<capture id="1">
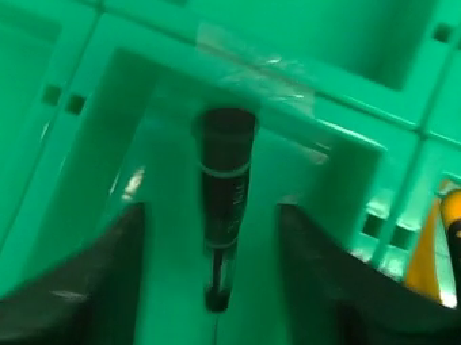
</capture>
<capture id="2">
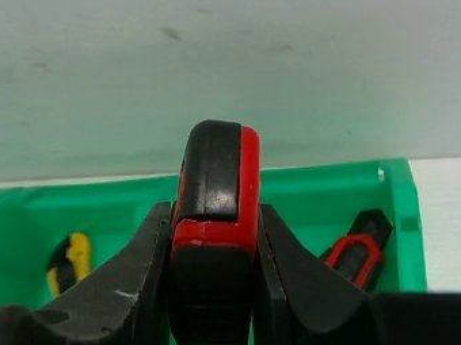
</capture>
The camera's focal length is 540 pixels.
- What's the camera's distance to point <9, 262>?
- It's about 325 mm away.
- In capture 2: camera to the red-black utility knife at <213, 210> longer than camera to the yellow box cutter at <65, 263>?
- no
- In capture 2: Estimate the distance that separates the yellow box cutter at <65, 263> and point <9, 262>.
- Close to 34 mm.
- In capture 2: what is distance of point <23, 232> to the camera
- That's 335 mm.
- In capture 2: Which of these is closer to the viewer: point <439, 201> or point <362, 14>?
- Pretty sure it's point <362, 14>.
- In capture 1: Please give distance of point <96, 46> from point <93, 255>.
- Looks like 106 mm.
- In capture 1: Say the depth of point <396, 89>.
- 187 mm.
